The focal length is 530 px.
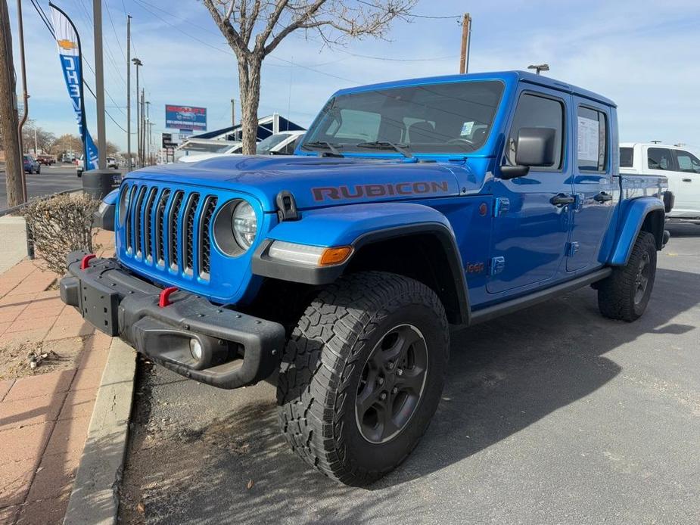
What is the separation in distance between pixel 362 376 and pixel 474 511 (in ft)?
2.50

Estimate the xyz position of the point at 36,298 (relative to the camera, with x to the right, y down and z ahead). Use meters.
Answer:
(-2.97, 0.34, 5.05)

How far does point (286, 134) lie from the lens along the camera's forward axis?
12992mm

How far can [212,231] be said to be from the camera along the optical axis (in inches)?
90.9

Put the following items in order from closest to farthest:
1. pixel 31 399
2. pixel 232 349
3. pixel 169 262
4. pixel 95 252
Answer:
pixel 232 349 < pixel 169 262 < pixel 31 399 < pixel 95 252

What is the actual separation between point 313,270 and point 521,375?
95.7 inches

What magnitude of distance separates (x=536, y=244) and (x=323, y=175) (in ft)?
5.91

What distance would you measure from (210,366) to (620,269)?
13.8ft

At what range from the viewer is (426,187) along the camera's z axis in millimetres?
2764

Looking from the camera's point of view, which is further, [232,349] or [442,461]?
[442,461]

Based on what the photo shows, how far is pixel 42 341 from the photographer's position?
12.7ft

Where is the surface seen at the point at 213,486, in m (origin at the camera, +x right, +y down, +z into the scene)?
(-0.62, 1.02, 2.42)

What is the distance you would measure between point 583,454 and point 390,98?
8.46 feet

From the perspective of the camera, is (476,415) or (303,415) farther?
(476,415)

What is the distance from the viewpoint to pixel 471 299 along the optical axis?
3.15m

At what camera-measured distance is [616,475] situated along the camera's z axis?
8.63 feet

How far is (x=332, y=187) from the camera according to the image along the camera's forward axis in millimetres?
2381

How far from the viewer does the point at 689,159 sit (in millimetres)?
12758

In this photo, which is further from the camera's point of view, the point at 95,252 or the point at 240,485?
the point at 95,252

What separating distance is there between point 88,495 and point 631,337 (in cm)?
450

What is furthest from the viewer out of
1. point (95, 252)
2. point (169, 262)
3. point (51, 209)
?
point (95, 252)

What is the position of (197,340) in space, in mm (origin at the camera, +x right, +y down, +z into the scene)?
(-586, 302, 2047)

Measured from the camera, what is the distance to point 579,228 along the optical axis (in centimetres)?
407
